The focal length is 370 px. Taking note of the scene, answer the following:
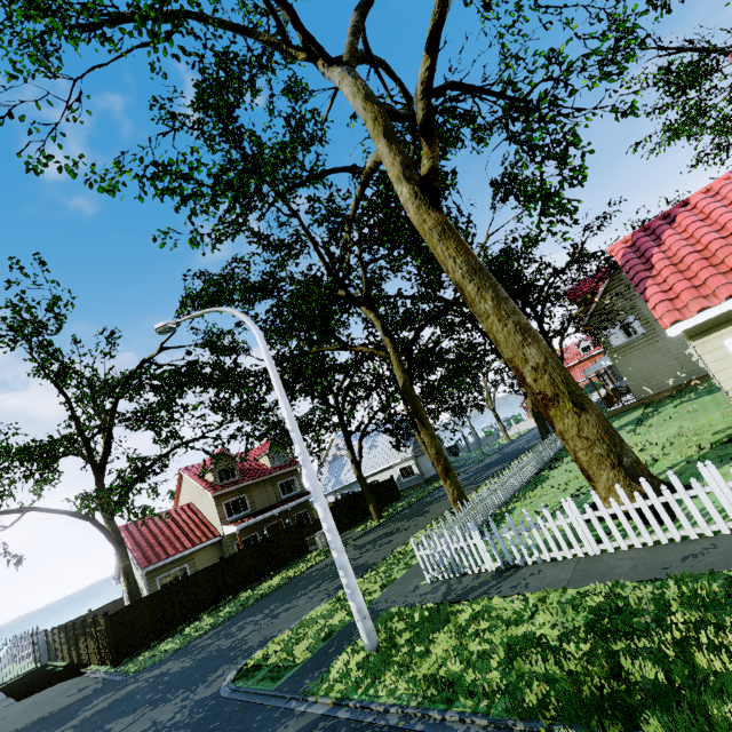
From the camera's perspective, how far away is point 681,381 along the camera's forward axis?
22.8 meters

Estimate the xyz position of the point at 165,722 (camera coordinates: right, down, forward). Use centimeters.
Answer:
(-462, 820, 842)

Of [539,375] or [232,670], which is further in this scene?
[232,670]

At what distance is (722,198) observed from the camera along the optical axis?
33.9 feet

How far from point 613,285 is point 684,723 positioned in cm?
2693

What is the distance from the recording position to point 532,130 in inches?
525

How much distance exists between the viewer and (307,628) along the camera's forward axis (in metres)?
10.1

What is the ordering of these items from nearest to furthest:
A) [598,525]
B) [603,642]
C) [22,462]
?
[603,642] → [598,525] → [22,462]

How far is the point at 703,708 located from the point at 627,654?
2.62 feet

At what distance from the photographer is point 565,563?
286 inches

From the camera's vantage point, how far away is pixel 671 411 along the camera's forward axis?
17.6 metres

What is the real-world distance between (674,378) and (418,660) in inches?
998

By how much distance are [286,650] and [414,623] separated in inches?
153

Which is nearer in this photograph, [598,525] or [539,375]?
[598,525]

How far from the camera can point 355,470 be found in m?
26.8

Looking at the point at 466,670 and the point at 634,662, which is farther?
the point at 466,670

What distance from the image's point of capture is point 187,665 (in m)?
12.1

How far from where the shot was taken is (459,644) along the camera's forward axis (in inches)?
245

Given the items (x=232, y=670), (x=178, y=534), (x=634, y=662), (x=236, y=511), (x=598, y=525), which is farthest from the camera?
(x=236, y=511)

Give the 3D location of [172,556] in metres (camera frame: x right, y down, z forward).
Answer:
(-12.89, 12.67, 24.34)

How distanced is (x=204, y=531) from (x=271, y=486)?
5.97 m

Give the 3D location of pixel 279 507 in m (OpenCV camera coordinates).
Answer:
(-6.69, 10.94, 28.36)

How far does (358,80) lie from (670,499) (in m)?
14.0
